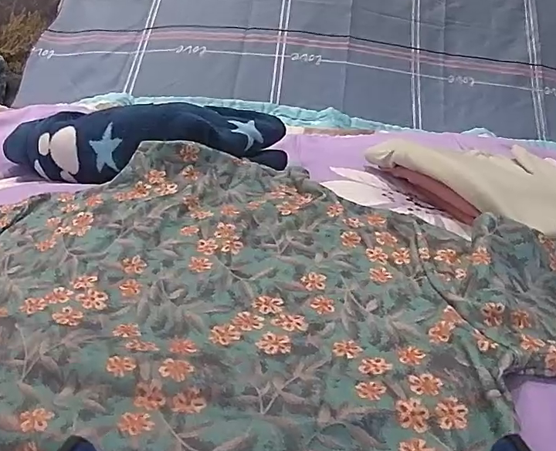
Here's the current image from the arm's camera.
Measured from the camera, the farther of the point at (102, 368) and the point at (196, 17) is the point at (196, 17).
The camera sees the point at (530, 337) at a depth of 25 cm.
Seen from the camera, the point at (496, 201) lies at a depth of 38 cm.
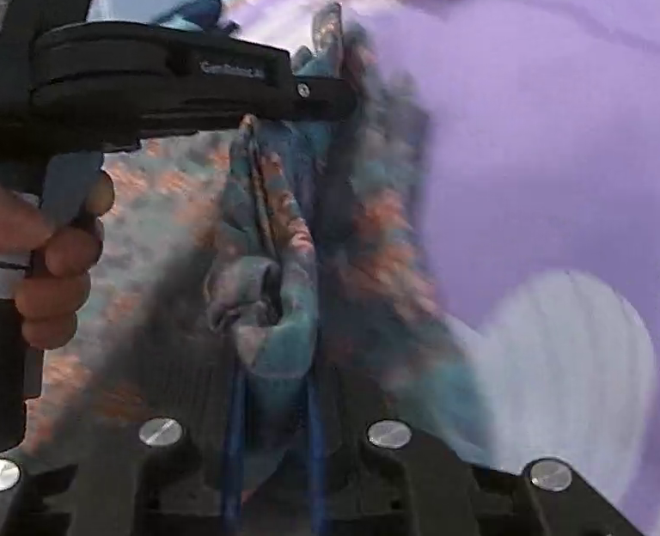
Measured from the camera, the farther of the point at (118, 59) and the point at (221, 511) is the point at (118, 59).
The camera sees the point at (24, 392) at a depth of 15 cm.
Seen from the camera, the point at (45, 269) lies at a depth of 15 cm.
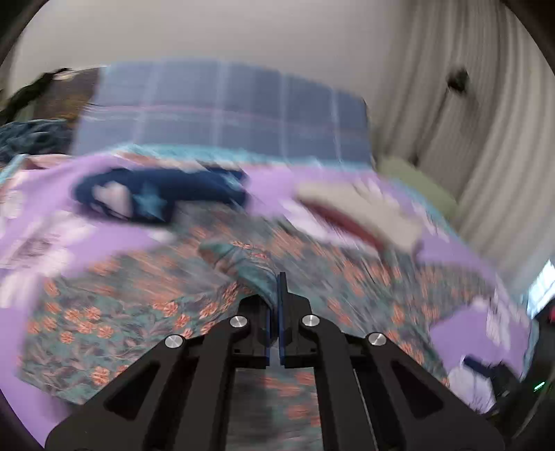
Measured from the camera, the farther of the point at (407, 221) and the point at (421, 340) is the point at (407, 221).
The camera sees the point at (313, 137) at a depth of 98 cm.
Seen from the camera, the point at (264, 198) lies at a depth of 48 cm.
